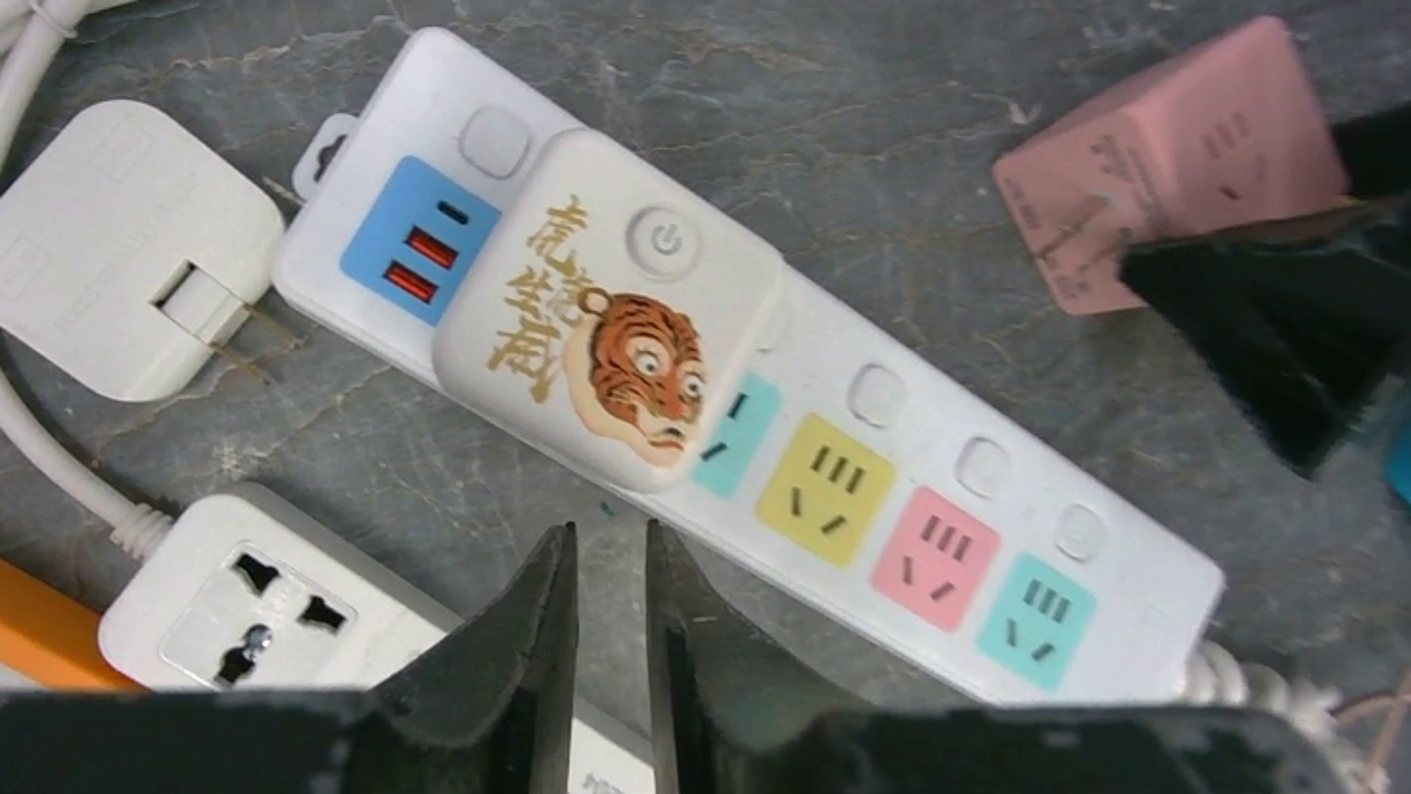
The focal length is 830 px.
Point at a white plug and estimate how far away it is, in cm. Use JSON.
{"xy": [115, 254], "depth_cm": 20.1}
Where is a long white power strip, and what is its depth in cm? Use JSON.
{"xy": [499, 250], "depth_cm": 15.3}
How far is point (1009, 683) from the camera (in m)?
0.25
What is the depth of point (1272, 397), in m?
0.21
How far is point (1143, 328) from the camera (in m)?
0.30
